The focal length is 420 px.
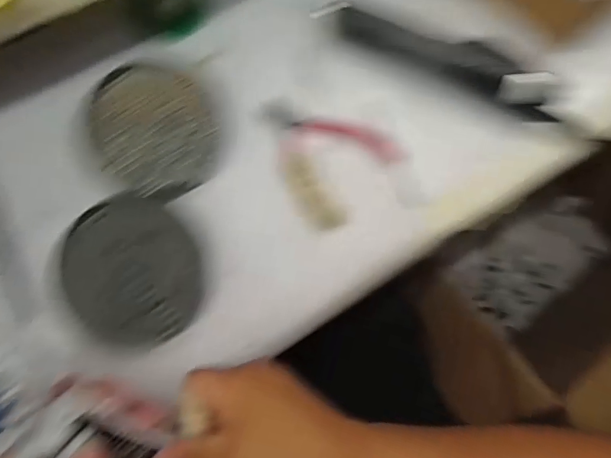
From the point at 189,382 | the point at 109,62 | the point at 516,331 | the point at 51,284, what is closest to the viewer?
the point at 189,382

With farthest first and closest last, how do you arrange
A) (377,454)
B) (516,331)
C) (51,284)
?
(516,331)
(51,284)
(377,454)

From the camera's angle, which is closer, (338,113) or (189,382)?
(189,382)

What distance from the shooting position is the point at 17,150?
0.345 m

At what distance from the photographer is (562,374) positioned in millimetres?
901

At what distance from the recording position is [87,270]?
0.322 m

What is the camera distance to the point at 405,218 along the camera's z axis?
0.344 metres

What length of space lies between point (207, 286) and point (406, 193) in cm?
17.8

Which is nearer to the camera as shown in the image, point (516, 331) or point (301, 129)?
point (301, 129)

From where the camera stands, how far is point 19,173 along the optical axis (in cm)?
34.2

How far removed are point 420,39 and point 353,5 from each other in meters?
0.068

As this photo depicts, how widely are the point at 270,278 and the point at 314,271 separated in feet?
0.113

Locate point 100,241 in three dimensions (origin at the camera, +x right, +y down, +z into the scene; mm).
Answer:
(-159, 10, 327)

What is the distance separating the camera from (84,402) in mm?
230

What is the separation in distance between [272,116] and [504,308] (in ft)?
3.065

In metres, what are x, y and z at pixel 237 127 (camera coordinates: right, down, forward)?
(-0.056, -0.085, 0.350)

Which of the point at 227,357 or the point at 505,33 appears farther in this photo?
the point at 505,33

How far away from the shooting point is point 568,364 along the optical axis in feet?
2.943

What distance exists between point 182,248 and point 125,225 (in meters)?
0.049

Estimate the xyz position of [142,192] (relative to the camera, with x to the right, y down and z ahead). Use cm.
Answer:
(-12.9, -2.9, 33.5)

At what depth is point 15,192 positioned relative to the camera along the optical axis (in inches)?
13.34

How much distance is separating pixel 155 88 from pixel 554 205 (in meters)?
0.972

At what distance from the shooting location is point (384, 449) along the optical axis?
9.73 inches
